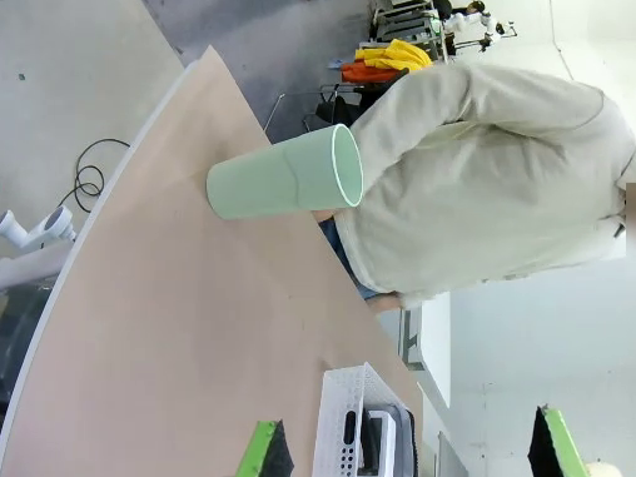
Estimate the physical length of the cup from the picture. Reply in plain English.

The estimate for the length of the cup is 175 millimetres.

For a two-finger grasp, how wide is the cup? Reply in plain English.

The cup measures 73 millimetres across.

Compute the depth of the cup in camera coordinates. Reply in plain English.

As far as I can tell, the cup is 434 millimetres from the camera.

